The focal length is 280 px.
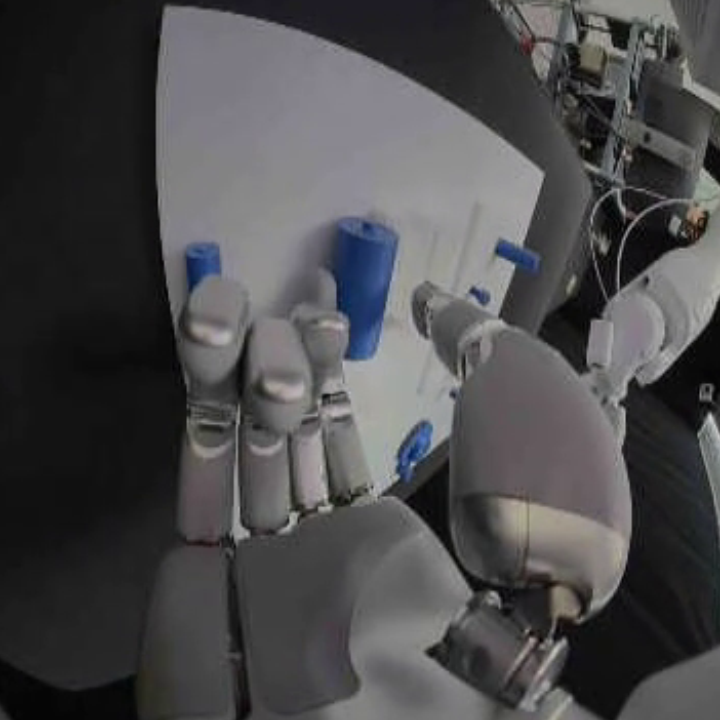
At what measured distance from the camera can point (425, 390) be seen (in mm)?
311

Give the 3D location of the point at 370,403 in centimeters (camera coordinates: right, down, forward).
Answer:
(0.9, 3.1, 24.7)

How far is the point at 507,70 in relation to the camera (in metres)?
0.155

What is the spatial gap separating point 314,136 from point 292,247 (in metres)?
0.045

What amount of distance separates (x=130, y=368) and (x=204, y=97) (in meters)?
0.103

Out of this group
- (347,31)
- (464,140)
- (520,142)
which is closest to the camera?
(347,31)

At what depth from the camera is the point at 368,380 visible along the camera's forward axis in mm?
227

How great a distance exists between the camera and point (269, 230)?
12.0 cm

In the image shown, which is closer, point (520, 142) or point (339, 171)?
point (339, 171)

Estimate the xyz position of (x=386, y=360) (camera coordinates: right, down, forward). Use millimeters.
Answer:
(22, 0, 229)

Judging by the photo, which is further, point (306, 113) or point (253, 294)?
point (253, 294)

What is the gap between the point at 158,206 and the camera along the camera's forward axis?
0.085 metres

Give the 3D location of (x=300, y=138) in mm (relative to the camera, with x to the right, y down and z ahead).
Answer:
(-28, -79, 106)

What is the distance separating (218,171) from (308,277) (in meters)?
0.066

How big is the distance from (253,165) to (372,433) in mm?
225

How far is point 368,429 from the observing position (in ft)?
0.880

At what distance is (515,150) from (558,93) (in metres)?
1.203

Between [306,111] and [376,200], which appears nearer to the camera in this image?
[306,111]

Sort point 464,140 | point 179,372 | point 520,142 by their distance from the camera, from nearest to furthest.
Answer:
1. point 179,372
2. point 464,140
3. point 520,142

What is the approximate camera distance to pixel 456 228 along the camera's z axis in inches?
7.98

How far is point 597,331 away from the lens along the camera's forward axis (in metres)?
0.259

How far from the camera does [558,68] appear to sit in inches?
28.40

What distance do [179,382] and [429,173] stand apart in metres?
0.181
